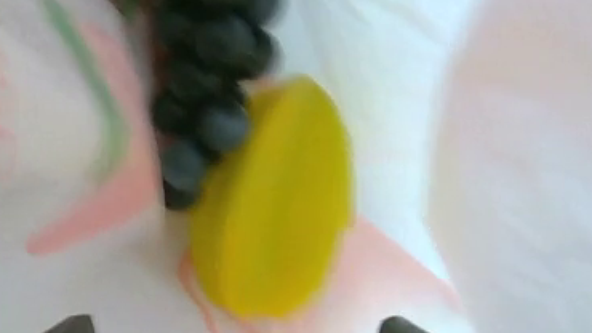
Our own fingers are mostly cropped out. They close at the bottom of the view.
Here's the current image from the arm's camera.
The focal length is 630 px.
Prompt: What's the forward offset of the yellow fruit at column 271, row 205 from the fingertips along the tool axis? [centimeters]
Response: 7.7

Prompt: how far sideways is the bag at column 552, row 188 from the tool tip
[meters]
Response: right 0.222

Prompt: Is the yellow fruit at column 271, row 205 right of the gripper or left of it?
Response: right

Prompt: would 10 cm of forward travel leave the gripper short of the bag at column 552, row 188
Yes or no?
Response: yes

